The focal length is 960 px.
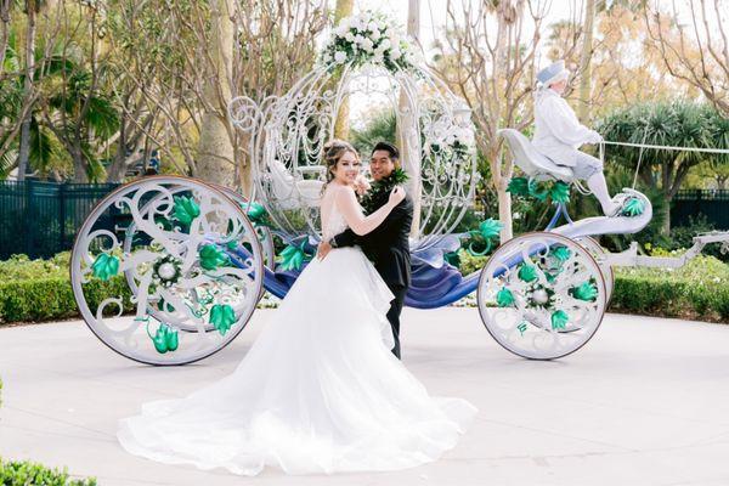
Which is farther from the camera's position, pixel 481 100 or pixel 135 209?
pixel 481 100

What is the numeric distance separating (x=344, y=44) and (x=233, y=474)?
4.39 m

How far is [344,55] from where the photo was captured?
806 centimetres

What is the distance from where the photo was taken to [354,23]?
26.5 ft

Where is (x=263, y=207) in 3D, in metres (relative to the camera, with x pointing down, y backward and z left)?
(-0.31, -8.45, 0.89)

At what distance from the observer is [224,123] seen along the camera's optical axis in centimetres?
1537

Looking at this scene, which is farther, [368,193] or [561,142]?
[561,142]

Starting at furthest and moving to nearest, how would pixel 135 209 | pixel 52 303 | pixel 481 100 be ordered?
pixel 481 100, pixel 52 303, pixel 135 209

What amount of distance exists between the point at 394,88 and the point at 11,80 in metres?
15.9

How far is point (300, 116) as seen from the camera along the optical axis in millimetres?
8359

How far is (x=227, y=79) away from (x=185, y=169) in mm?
16904

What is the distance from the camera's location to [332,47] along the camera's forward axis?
8.25 metres

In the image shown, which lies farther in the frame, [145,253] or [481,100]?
[481,100]

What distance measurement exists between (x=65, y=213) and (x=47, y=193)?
464 mm

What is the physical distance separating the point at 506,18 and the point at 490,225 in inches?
298

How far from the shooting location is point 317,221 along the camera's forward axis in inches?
350

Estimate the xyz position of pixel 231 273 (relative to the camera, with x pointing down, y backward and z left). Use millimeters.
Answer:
(256, -7957, 1100)

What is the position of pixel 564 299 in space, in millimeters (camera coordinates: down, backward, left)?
(486, -8273, -1718)

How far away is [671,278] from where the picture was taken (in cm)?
1206

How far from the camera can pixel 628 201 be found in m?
8.62

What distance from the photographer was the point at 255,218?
27.6ft

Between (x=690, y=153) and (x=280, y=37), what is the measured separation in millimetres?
9774

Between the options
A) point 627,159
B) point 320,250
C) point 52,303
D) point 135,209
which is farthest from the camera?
point 627,159
